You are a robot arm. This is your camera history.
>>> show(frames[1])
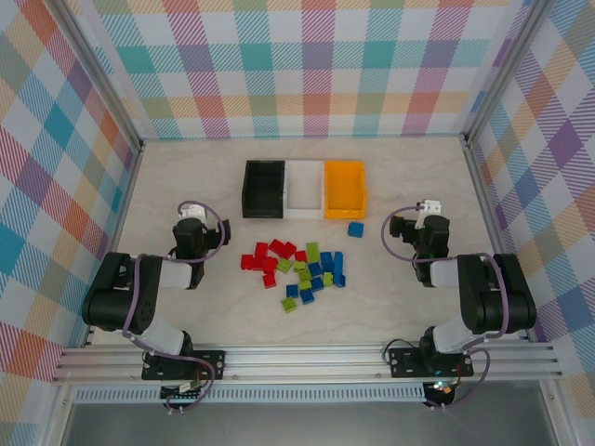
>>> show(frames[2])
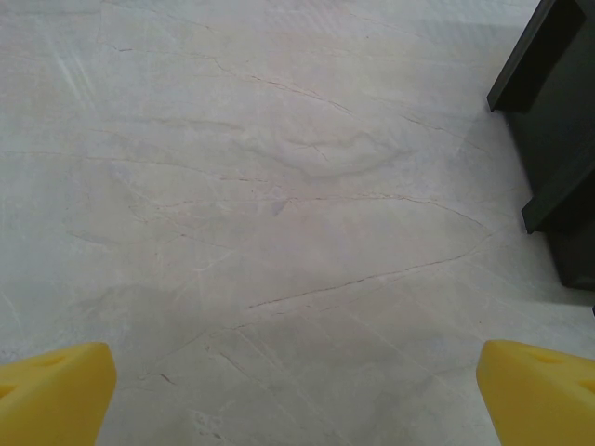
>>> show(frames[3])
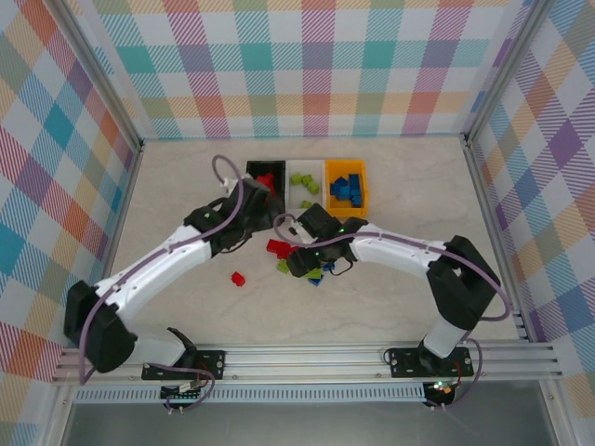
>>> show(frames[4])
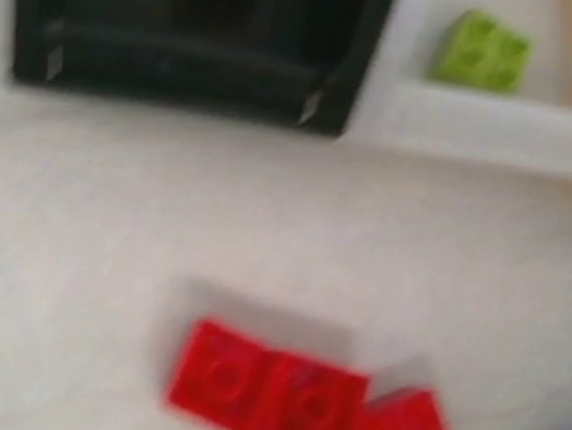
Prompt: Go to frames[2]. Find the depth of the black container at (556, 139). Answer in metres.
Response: 0.172

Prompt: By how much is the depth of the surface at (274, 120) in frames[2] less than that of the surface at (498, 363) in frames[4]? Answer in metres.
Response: 0.094

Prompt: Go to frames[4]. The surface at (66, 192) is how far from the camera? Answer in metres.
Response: 0.276

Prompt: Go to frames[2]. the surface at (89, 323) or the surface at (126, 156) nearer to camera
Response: surface at (89, 323)

